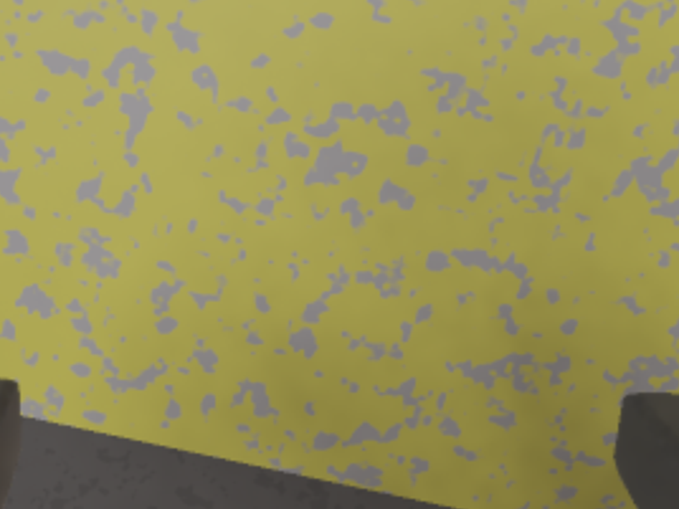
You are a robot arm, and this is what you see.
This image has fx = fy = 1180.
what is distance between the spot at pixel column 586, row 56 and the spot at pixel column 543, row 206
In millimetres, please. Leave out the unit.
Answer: 29
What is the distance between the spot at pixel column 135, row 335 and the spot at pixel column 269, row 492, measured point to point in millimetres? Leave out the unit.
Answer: 45
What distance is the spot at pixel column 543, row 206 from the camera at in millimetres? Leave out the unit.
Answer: 226
